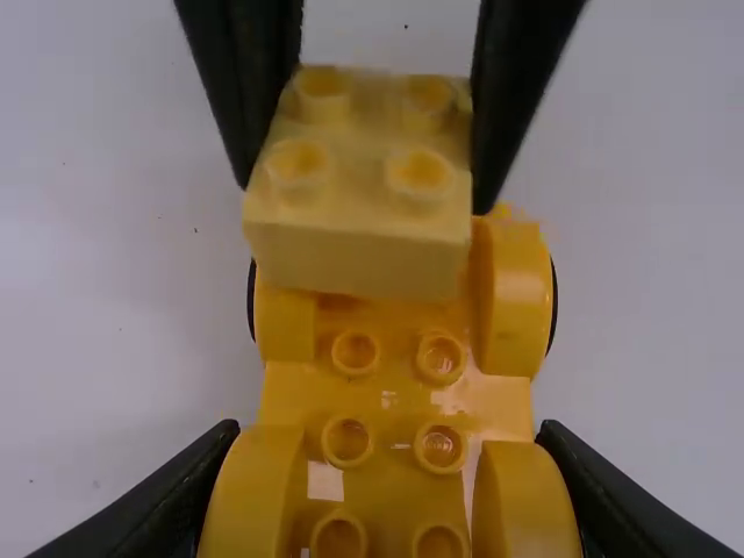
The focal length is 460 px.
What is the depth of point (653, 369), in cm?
10.7
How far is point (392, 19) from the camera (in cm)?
15.4
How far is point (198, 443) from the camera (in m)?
0.079
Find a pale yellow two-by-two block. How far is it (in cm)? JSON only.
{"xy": [362, 186], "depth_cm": 6.7}
